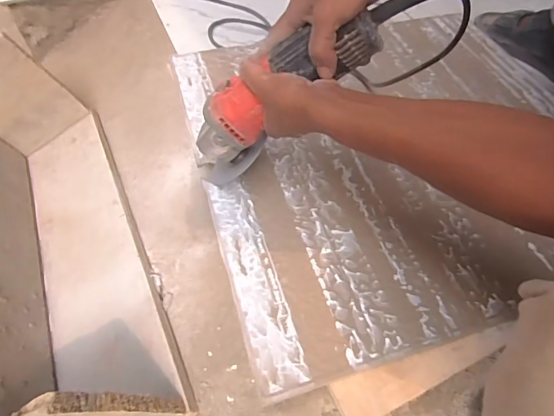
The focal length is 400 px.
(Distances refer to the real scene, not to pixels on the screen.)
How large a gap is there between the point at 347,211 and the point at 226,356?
23.0 cm

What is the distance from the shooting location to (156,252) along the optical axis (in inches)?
23.19

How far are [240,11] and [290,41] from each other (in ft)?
1.791

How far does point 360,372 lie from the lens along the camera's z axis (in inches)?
15.37

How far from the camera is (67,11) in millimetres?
994

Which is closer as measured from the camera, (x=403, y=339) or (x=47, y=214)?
(x=403, y=339)

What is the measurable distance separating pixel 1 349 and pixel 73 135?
41.3 centimetres

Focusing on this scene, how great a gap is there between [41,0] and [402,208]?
950 millimetres

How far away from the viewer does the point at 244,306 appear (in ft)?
1.409

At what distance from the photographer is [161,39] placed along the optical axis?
843 millimetres

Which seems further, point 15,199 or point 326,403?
point 15,199

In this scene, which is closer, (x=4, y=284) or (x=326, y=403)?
(x=326, y=403)

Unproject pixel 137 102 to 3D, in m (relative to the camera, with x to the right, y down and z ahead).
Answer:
(-0.264, -0.198, 0.786)

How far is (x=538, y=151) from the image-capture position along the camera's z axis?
25.6 cm

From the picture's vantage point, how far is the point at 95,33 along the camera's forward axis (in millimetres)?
970

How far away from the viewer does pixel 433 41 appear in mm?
759

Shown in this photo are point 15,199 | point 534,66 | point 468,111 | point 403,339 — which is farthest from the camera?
point 534,66

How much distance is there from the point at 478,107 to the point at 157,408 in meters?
0.399

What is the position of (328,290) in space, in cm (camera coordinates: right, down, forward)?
(5.8, 9.2, 44.0)

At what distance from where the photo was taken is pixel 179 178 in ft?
2.114

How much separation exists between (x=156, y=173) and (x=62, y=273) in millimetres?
204

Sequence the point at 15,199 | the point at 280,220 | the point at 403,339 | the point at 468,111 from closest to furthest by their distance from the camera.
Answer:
the point at 468,111
the point at 403,339
the point at 280,220
the point at 15,199

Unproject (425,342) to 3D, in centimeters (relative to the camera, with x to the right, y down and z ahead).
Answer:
(15.2, 13.8, 40.1)
